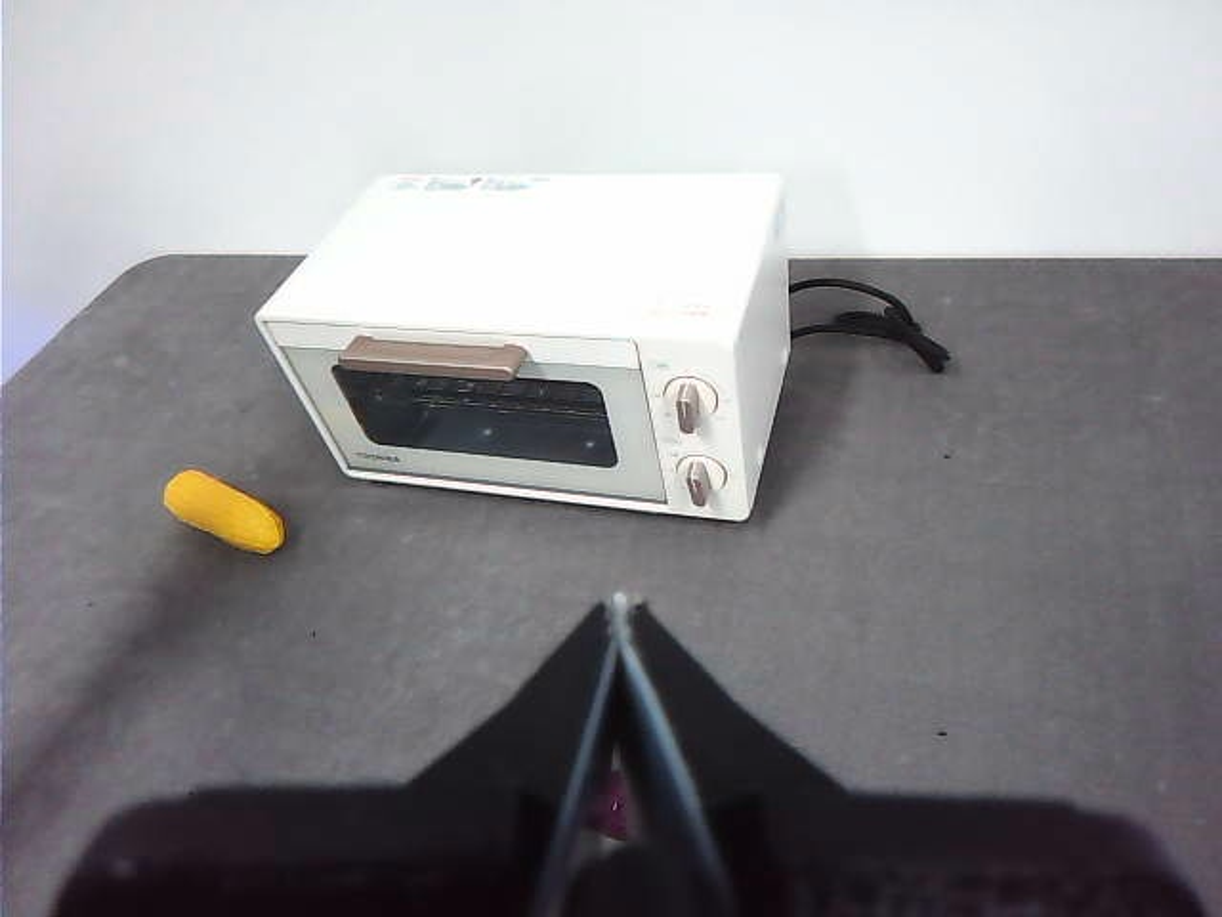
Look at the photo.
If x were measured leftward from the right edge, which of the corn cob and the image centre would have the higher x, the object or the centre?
The object.

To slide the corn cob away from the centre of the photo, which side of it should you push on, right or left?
Right.

